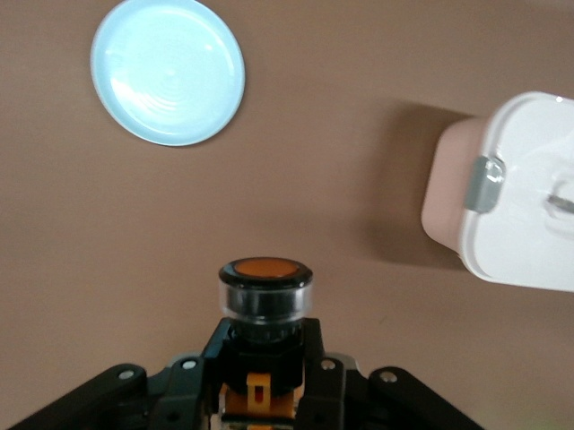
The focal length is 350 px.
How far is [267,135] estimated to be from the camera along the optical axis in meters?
0.499

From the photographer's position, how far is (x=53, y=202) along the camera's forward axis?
18.06 inches

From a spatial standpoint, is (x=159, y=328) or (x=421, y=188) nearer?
(x=159, y=328)

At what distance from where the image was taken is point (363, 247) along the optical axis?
1.843 ft

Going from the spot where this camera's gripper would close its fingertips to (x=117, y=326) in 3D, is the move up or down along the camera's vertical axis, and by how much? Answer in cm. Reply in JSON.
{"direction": "down", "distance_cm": 9.6}

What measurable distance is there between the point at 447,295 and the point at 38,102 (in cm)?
68.2

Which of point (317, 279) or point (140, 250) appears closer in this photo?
point (140, 250)

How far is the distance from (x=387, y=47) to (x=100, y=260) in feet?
1.694

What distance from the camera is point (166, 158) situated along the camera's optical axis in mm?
477

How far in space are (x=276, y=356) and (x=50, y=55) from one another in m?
0.491

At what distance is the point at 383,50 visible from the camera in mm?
509

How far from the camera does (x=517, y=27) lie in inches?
21.43

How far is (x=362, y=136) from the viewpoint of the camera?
1.728ft

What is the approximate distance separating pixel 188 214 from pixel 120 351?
23.2 cm

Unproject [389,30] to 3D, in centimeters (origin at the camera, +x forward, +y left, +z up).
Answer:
(50.6, -14.6, 27.7)

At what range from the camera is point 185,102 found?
463 mm

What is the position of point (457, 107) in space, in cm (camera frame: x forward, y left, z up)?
(54.9, -26.7, 17.8)

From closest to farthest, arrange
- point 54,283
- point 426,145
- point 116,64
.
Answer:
point 116,64 → point 54,283 → point 426,145

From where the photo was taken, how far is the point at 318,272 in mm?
554

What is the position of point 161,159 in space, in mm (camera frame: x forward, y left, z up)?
(476, 176, 81)

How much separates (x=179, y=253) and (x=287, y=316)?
0.411 metres

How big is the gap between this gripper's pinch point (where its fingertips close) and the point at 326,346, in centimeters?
45.1

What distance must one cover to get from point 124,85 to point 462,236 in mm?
468

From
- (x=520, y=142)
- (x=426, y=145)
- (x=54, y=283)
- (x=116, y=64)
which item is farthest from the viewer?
(x=426, y=145)

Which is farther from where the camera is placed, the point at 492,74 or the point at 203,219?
the point at 492,74

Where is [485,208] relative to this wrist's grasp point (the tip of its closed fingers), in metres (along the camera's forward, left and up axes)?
(0.249, -0.244, 0.075)

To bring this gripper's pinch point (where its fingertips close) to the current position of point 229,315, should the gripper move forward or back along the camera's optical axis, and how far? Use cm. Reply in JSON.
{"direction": "back", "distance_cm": 3.4}
